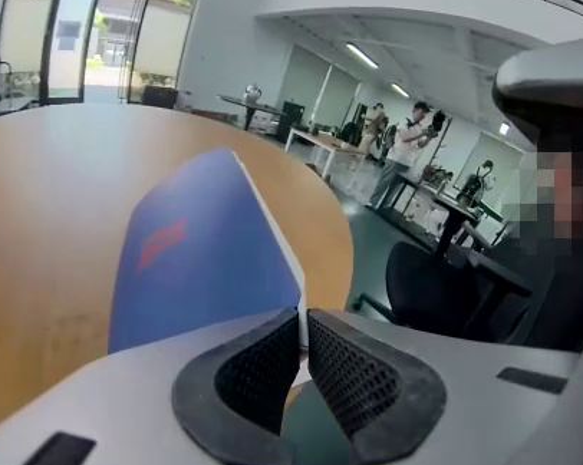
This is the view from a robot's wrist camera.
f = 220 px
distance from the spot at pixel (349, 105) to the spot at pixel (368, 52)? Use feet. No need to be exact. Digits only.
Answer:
6
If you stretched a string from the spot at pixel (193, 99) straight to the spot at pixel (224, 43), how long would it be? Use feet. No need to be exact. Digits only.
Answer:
4
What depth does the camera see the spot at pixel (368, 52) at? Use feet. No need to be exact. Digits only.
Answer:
11
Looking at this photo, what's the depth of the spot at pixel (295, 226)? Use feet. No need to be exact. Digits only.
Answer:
1
